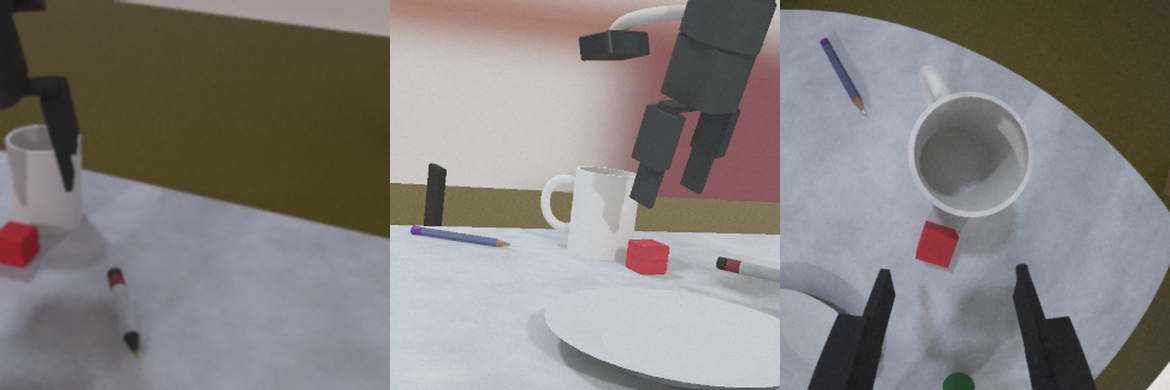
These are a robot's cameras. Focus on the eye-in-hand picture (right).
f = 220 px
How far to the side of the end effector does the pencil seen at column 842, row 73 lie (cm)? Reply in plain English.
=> To be in line with the pencil seen at column 842, row 73, the fingertips should slide 10.4 cm to the left.
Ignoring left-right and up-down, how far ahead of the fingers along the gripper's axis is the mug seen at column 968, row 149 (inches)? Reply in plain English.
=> The along-axis distance from the fingertips to the mug seen at column 968, row 149 works out to 3.8 in.
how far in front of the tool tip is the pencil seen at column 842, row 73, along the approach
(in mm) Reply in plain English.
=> The gripper's remaining advance to be level with the pencil seen at column 842, row 73 is 99 mm.
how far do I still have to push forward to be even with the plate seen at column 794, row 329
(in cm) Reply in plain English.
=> Counting only the direction the gripper points, the plate seen at column 794, row 329 is ahead of the jaw tips by 1.2 cm.
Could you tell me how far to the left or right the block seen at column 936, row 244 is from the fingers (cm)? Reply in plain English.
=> The TCP must translate sideways to align with the block seen at column 936, row 244, by 1.5 cm to the left.
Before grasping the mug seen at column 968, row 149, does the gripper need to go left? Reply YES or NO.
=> NO
